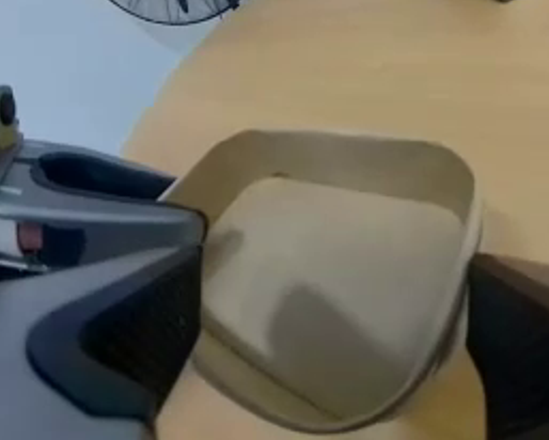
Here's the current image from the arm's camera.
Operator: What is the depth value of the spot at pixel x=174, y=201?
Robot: About 18.8 cm
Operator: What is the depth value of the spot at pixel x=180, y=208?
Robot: About 17.1 cm
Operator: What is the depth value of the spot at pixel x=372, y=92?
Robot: About 27.5 cm
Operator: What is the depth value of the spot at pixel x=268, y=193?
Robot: About 16.2 cm
